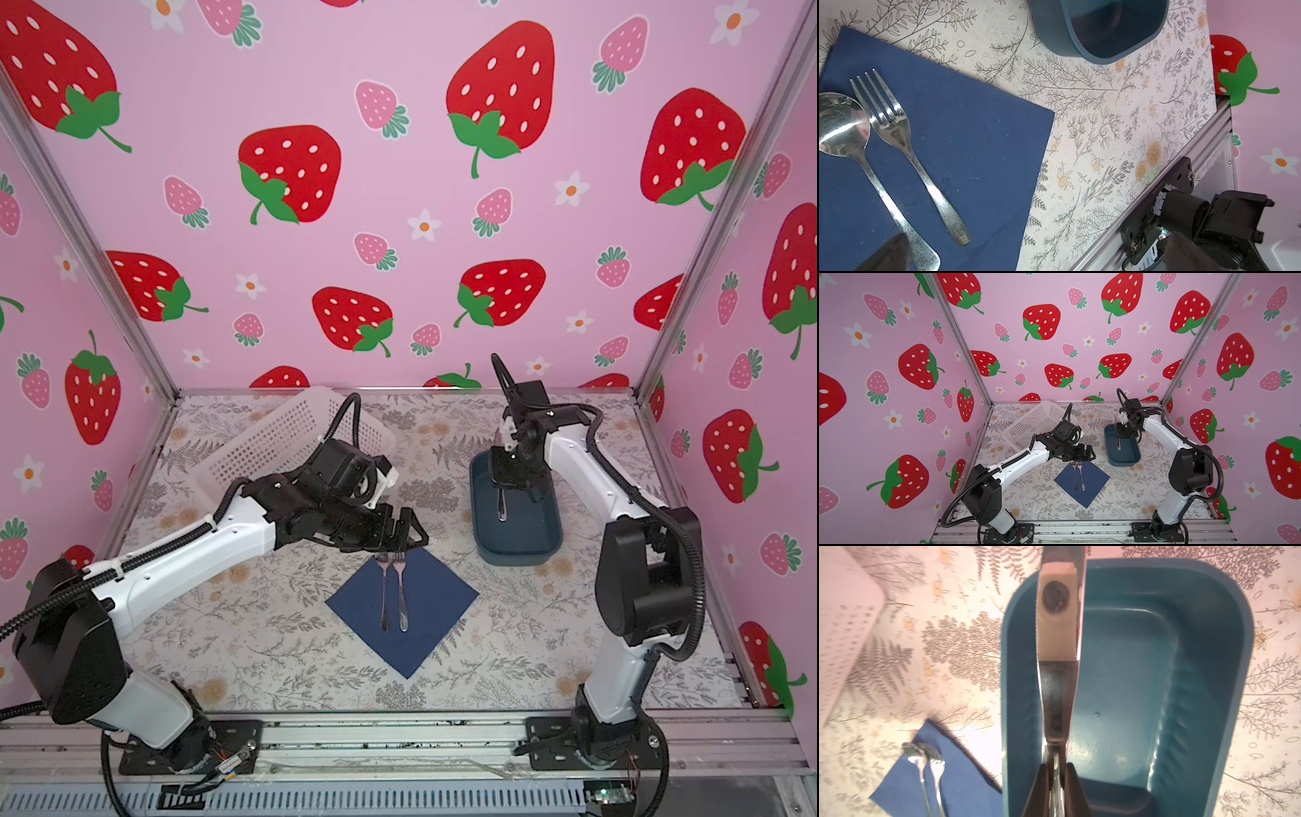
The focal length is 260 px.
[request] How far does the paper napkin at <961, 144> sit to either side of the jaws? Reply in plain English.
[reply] For the paper napkin at <961, 144>: 68 mm to the left.
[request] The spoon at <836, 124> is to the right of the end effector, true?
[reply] no
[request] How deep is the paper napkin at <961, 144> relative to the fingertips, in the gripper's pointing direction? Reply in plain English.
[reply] 131 mm ahead.
